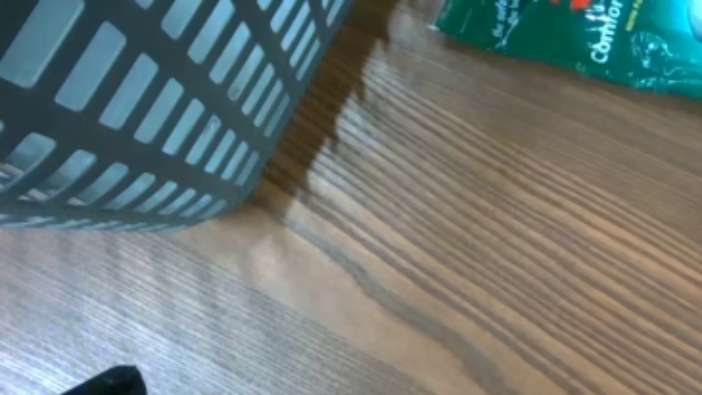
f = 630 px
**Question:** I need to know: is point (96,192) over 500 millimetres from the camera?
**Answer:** No

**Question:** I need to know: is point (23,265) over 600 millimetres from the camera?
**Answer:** No

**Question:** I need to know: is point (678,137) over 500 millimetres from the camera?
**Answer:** No

